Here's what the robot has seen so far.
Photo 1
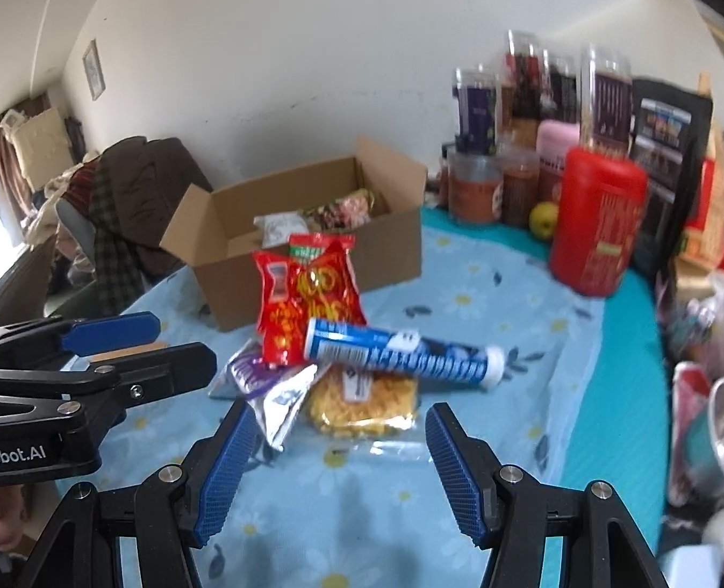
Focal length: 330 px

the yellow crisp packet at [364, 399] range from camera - 216 mm
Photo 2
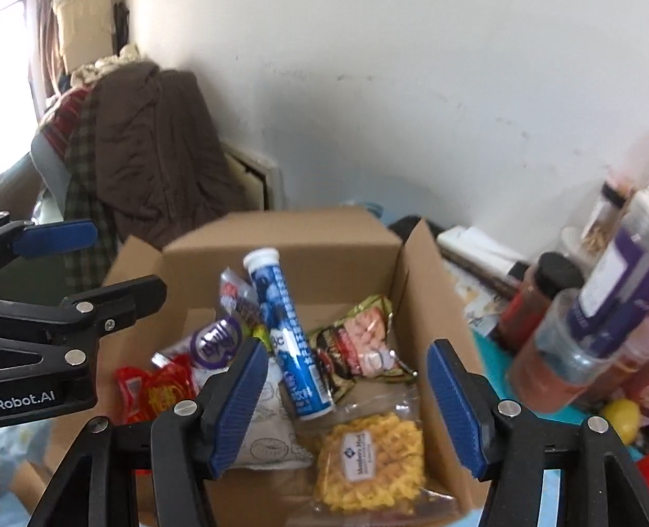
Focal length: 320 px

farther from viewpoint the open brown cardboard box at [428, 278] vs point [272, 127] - point [272, 127]
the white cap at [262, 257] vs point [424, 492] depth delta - 115 mm
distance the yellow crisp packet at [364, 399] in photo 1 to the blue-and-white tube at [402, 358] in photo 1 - 38 mm
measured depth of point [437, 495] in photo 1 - 177 mm
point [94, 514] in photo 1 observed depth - 46 mm
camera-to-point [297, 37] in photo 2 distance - 543 mm
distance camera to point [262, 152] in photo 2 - 851 mm
